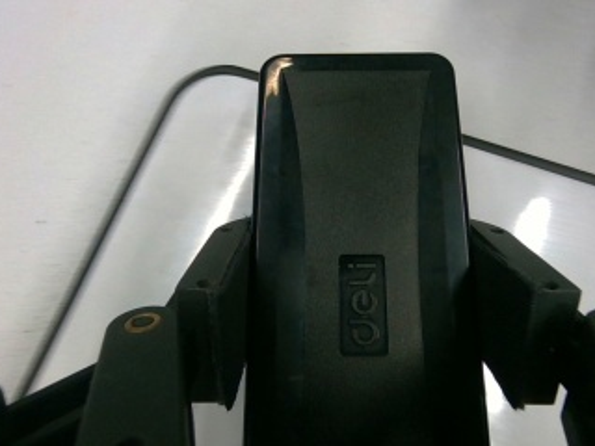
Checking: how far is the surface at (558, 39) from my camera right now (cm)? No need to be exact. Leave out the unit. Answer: 13
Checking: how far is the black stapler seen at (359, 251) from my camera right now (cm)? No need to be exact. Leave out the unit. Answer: 8
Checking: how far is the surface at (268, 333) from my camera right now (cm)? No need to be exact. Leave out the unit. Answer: 8
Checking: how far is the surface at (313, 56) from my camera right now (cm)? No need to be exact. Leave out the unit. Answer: 9
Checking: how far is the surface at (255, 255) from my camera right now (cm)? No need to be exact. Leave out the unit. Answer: 8
